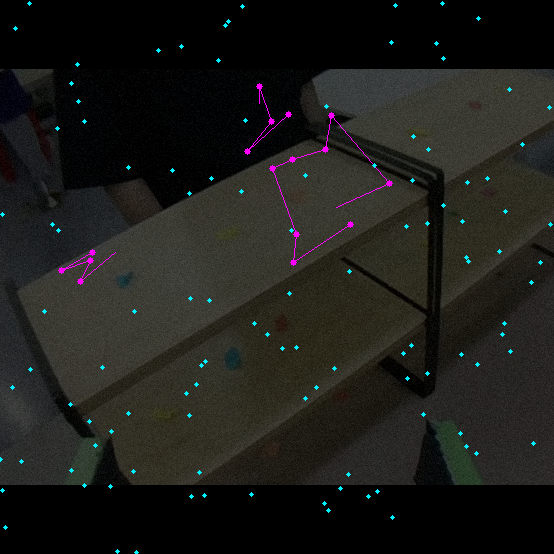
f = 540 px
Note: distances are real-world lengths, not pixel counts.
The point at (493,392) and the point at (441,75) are 1308 millimetres apart.
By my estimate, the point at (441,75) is 1691 millimetres from the camera.
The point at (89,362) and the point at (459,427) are 508 millimetres apart.
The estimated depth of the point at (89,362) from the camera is 424 millimetres.
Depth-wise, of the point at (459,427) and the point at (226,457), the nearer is the point at (226,457).
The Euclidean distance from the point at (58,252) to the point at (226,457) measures 2435 millimetres.
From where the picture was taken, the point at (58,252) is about 2687 millimetres away.
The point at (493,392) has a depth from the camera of 728 millimetres.
